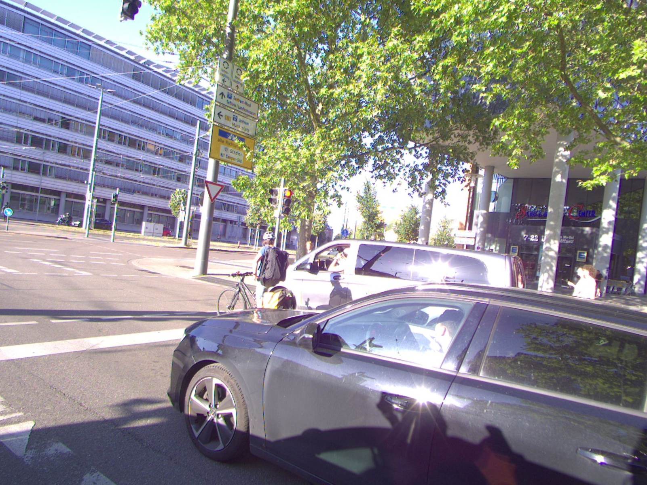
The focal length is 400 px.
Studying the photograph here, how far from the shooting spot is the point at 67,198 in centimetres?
5655

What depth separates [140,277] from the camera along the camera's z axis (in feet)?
41.5

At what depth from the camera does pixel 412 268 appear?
685 centimetres

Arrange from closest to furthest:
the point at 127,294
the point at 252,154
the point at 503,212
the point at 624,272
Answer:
1. the point at 127,294
2. the point at 252,154
3. the point at 624,272
4. the point at 503,212

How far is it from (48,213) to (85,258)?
5304 cm

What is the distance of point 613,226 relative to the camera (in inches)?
1057

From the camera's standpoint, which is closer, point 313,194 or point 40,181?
point 313,194

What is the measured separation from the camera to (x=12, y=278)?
9337mm

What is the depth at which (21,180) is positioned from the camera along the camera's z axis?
169 ft

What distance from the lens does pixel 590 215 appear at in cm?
3074

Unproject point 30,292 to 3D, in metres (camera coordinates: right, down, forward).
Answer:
(-5.71, 0.95, 7.88)

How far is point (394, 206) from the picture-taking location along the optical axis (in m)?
49.2

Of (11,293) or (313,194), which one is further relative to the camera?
(313,194)

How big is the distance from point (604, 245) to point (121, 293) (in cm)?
2967

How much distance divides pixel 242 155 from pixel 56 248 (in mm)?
10194

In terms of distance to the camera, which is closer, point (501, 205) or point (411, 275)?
point (411, 275)

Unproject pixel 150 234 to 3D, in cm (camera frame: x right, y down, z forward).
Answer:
(-2002, -85, 4670)

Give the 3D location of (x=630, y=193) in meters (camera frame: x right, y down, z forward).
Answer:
(25.52, -3.87, 32.73)

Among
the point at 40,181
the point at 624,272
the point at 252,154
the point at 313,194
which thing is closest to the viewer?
the point at 252,154

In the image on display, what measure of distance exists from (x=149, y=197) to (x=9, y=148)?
739 inches

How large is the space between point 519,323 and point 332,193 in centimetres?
1322

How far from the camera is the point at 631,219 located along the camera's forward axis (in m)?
32.6

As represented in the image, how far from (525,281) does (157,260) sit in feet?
57.6
